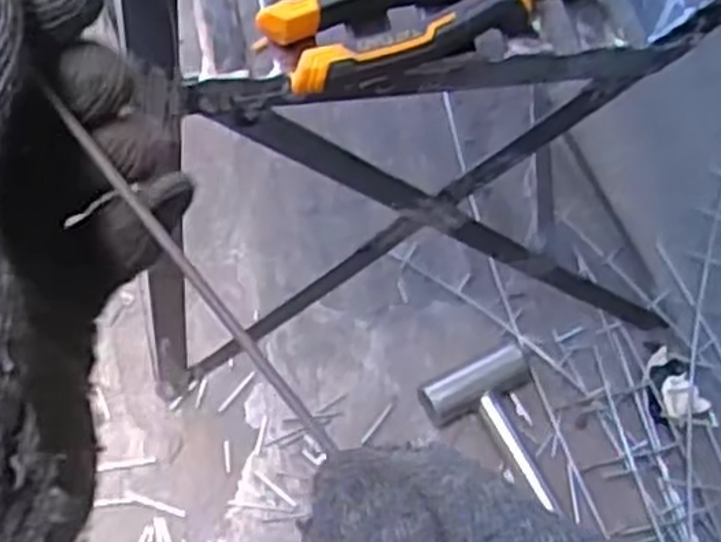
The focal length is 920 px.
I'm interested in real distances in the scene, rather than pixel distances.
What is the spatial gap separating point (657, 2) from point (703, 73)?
57.1 cm

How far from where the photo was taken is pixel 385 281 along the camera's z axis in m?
0.872

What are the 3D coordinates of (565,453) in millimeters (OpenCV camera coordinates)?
(178, 158, 809)

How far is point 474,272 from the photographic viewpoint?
34.37 inches

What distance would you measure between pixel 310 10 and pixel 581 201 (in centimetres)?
50.8

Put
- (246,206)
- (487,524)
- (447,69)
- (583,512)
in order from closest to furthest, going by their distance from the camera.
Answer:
1. (487,524)
2. (447,69)
3. (583,512)
4. (246,206)

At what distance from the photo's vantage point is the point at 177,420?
0.792m

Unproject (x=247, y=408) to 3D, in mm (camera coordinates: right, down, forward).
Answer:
(-99, 120, 799)

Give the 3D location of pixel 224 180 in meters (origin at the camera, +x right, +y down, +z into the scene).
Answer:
(-0.135, -0.090, 0.901)

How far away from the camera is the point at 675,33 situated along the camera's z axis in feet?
1.552

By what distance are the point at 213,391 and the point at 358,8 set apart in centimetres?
44.1

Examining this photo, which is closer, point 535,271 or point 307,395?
point 535,271

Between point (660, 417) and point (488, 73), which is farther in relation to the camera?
point (660, 417)

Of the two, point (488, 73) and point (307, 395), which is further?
point (307, 395)

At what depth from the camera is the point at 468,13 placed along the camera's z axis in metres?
0.443

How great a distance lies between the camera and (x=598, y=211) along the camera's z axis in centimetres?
87.7

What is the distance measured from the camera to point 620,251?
2.839ft

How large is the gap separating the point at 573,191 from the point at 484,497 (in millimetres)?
670

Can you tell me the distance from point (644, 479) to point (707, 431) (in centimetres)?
8.2

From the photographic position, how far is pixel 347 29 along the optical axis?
0.458 m

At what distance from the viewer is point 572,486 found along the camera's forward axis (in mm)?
798

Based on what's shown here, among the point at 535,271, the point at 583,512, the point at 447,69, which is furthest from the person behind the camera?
the point at 583,512

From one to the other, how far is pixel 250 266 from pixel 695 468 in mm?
432
